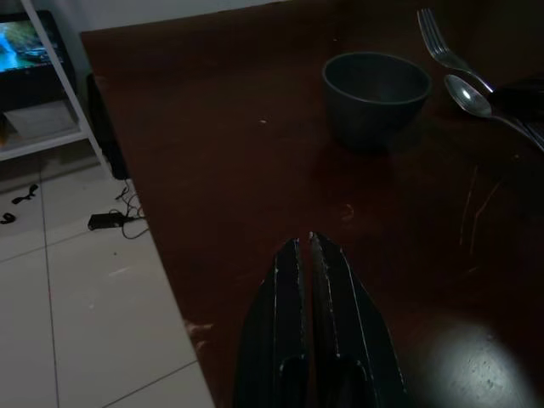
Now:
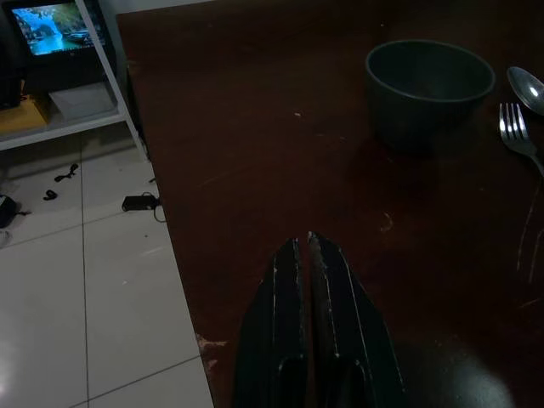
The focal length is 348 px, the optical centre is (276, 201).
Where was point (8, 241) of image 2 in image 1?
out of view
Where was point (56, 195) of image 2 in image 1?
[15, 217]
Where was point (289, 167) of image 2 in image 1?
[259, 169]
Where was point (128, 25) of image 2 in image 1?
[94, 42]
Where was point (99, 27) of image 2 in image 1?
[57, 45]
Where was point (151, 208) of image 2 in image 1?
[119, 225]
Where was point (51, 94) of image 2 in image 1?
[6, 114]
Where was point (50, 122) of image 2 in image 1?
[6, 143]
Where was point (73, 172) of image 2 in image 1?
[32, 194]
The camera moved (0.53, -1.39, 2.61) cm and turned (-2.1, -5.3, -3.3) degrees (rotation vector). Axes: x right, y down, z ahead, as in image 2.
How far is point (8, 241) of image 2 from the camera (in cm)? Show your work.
Same point in image 1: out of view, so can't triangulate
Depth ≈ 109.8 cm
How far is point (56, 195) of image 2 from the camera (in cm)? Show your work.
Same point in image 1: (15, 217)
Lens distortion: small
Without the rotation = (15, 217) rotated by (2.1, 5.3, 3.3) degrees = (62, 190)
Parallax in x = 62 - 56 = 6 px, too small to triangulate
Depth ≈ 122.4 cm
